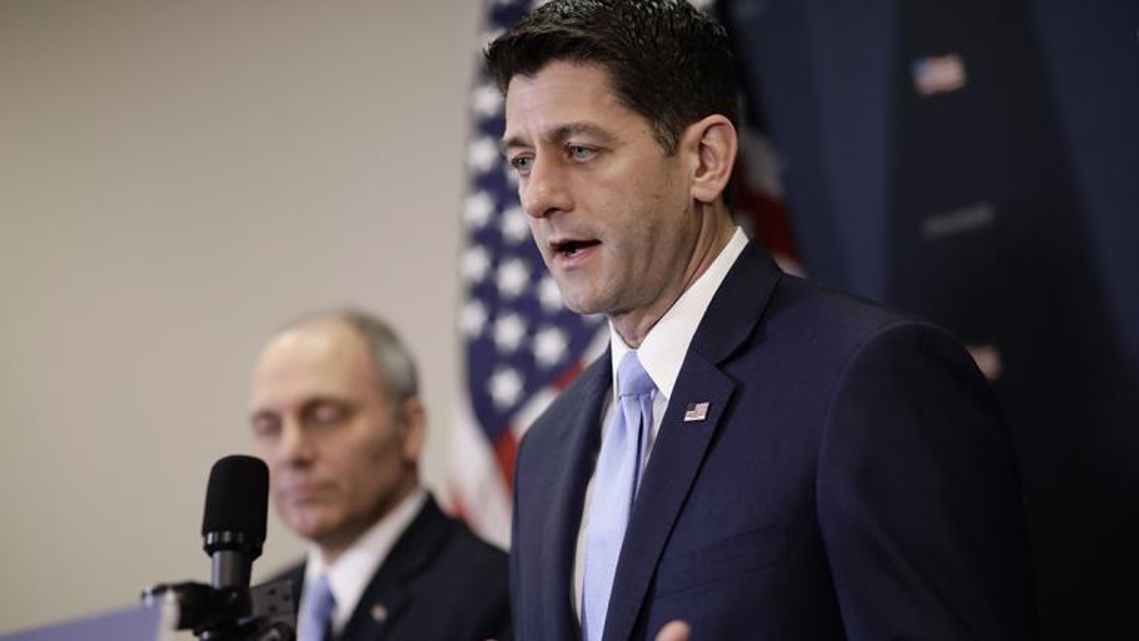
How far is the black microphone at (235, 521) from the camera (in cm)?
329.7
